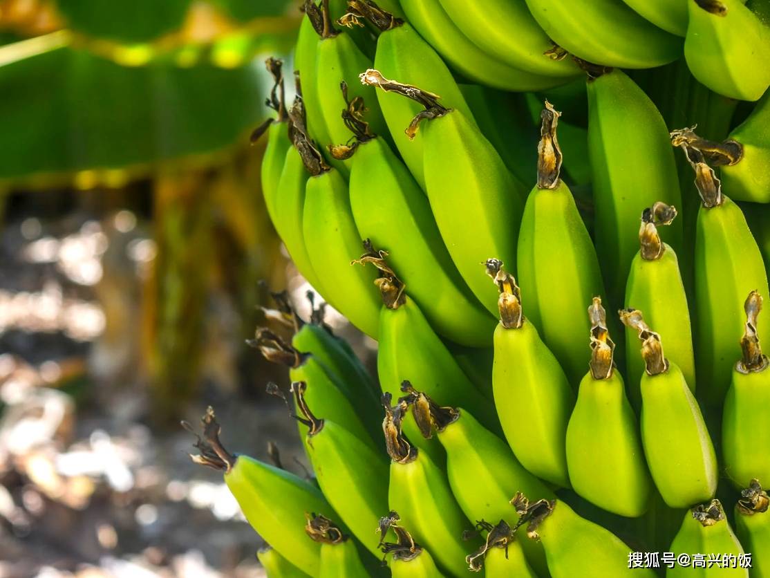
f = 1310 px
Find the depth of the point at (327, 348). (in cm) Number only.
71
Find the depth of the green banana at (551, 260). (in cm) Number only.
55
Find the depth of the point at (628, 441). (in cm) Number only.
54
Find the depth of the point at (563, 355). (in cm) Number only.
57
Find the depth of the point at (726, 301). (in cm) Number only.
55
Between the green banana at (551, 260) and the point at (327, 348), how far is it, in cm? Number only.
19
